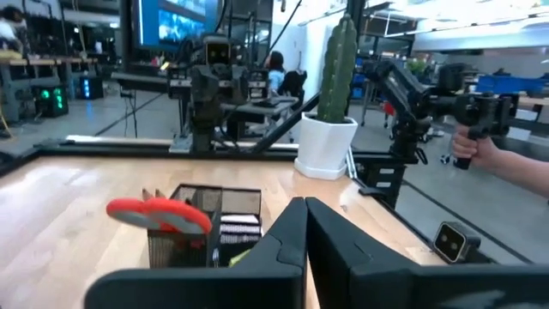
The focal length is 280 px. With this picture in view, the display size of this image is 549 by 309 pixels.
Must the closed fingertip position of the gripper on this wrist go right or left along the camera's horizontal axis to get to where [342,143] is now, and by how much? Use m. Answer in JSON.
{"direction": "right", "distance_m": 0.139}

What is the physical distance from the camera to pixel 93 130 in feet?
12.117

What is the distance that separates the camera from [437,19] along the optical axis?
4.606 meters

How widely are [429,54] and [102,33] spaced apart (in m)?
5.776

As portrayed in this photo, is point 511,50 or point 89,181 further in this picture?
point 511,50

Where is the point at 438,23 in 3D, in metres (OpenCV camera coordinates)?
(2.727, -2.250, 4.628)

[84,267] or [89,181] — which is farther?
[89,181]

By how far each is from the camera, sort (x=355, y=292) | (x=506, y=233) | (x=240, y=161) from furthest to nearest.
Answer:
1. (x=506, y=233)
2. (x=240, y=161)
3. (x=355, y=292)

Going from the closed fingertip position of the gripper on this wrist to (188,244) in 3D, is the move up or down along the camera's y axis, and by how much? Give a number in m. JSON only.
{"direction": "down", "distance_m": 0.058}

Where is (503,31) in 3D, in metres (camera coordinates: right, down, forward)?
(3.570, -1.987, 4.336)

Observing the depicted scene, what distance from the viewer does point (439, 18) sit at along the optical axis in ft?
15.096

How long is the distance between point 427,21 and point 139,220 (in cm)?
571.1

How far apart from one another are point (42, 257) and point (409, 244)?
0.502 meters

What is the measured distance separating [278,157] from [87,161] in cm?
44.9

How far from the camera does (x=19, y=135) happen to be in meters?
3.283

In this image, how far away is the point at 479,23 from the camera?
4420mm

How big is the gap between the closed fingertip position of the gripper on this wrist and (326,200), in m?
0.457

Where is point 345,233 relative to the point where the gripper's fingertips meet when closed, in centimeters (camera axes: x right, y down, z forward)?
(0.8, 0.1, -3.6)

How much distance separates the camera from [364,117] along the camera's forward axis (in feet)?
18.571

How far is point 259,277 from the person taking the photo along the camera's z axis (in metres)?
0.035

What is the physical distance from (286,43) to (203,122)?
14.473ft

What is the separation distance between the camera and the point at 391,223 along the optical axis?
49.0 cm

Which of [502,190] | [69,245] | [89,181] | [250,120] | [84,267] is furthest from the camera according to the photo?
[502,190]

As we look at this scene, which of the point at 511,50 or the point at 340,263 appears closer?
the point at 340,263

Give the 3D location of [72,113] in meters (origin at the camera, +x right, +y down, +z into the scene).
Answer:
(-3.309, -0.705, 4.451)

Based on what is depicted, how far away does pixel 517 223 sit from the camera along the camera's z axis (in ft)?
7.626

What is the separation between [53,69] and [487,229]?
21.068 ft
